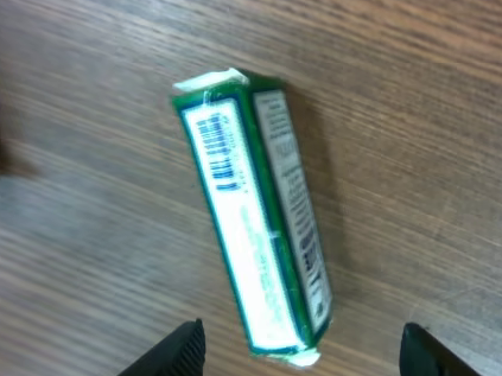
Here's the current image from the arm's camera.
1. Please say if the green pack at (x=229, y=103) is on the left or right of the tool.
To center on the green pack at (x=229, y=103), the arm must translate left.
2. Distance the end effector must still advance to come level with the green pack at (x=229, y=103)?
Only counting the approach direction, the green pack at (x=229, y=103) is forward of the fingertip plane by 0.041 metres.
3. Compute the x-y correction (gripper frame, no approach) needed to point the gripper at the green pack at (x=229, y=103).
To center the green pack at (x=229, y=103) on the tool axis, the gripper moves 0.021 metres left and 0.050 metres up.
